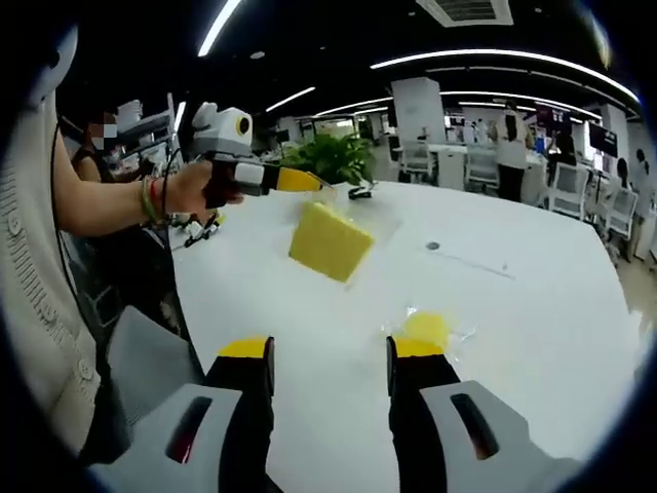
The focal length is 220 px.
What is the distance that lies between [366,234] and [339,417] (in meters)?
0.245

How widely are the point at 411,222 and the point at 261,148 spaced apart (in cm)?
576.6

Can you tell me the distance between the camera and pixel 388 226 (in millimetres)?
697

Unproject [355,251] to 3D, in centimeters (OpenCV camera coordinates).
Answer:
(2.9, 0.9, 24.2)

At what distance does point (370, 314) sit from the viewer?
385 mm

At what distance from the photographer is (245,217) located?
107.4 centimetres

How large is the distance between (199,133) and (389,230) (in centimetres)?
58.9

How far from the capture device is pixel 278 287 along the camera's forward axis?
0.509 meters

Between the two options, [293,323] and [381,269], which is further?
[381,269]

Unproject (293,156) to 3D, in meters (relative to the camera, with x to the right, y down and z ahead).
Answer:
(-0.142, -0.337, 0.789)

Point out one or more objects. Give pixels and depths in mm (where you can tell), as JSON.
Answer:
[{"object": "potted green plant", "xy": [334, 159], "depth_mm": 738}, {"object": "broad white desk", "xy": [534, 308]}, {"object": "square yellow silicone block", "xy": [330, 241], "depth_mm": 246}, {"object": "round yellow silicone block", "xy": [425, 330], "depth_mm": 283}]

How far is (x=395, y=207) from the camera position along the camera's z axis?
0.832 meters

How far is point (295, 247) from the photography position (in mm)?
254

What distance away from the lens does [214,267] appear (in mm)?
645

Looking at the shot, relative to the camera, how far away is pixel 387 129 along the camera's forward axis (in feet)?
16.033

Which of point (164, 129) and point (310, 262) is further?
point (164, 129)

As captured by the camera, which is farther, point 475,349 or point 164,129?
point 164,129

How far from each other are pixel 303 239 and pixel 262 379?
0.190m
